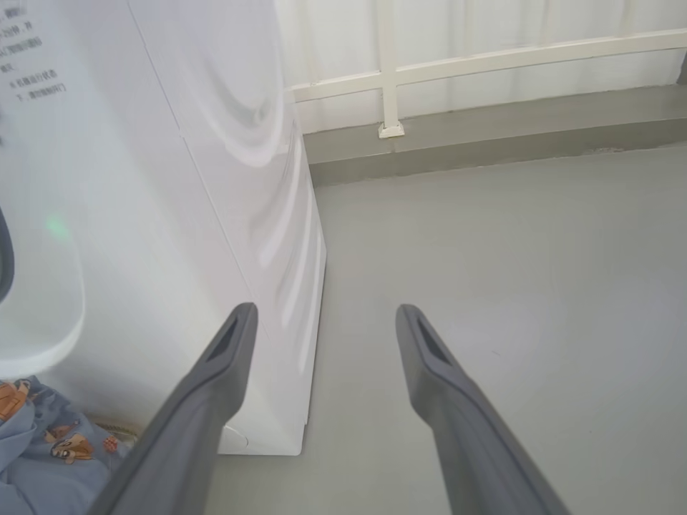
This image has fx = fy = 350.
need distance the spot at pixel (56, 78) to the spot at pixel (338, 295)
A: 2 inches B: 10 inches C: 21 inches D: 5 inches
C
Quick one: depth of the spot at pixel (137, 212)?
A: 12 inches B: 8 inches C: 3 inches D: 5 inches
B
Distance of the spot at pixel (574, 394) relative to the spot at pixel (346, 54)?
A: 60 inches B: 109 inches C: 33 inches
C
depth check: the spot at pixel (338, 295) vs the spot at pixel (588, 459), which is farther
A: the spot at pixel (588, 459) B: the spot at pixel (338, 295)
B
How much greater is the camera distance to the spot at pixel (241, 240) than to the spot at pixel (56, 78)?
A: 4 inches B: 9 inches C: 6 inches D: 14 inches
C
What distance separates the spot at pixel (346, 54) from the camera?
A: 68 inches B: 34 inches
B
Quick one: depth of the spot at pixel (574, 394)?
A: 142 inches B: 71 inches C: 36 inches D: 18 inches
D
